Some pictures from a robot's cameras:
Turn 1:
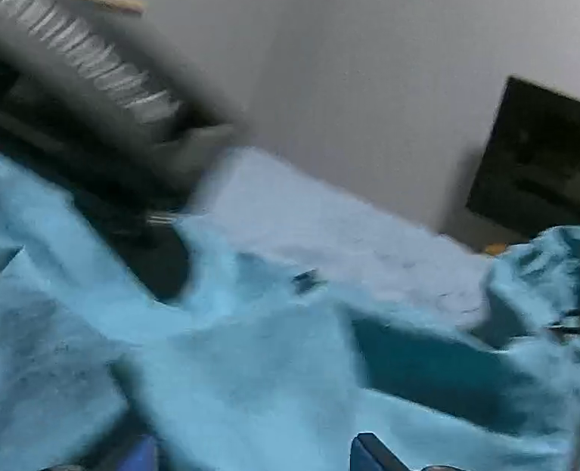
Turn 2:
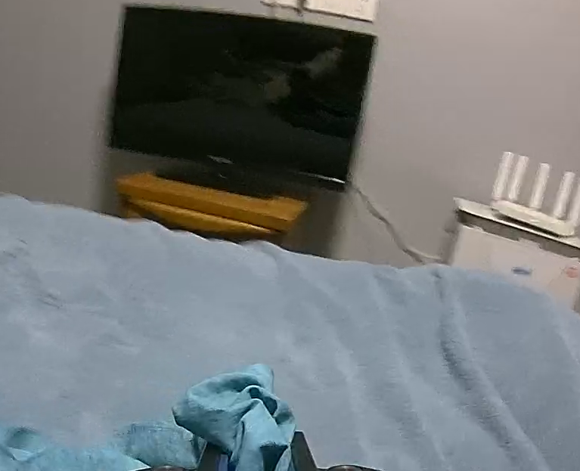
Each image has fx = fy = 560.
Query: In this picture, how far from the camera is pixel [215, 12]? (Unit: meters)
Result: approx. 1.76 m
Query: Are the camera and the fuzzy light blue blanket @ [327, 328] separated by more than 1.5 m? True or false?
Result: false
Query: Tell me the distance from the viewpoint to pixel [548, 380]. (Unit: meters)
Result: approx. 0.54 m
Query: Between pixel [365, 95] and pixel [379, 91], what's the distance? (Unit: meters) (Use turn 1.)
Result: approx. 0.07 m
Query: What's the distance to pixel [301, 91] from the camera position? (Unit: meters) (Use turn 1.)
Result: approx. 2.66 m
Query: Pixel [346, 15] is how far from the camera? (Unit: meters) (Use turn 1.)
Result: approx. 2.52 m
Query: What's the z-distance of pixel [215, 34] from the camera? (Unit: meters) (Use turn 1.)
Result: approx. 2.55 m
